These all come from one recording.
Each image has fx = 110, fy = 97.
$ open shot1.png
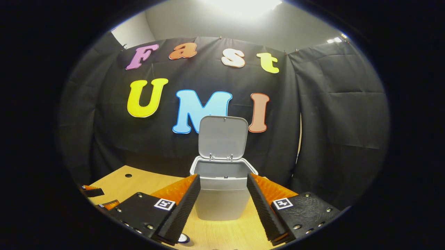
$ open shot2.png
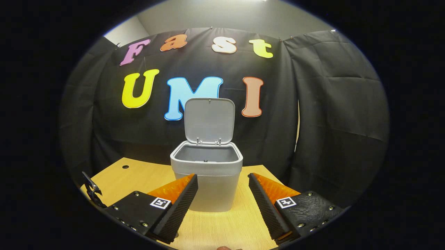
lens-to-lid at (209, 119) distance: 402mm
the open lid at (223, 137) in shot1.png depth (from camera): 421mm
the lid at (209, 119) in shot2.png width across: 188mm
